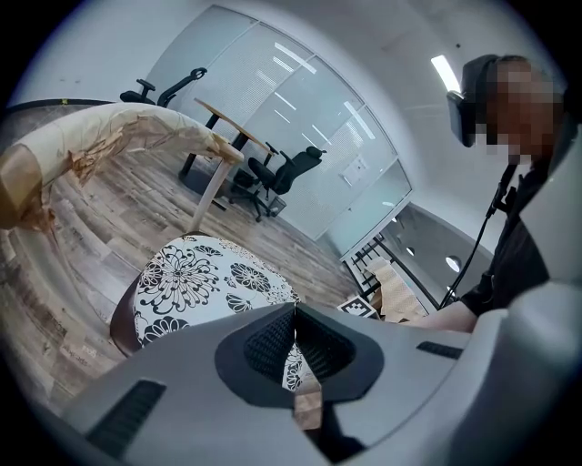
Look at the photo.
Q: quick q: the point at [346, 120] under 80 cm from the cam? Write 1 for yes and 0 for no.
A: 0
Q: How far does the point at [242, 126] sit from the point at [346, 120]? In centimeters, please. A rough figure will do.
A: 157 cm
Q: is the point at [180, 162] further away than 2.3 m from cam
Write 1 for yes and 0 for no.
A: 0
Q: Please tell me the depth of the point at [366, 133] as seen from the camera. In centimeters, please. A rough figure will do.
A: Maybe 182 cm.
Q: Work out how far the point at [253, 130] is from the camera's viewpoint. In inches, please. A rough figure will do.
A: 66 in, roughly.
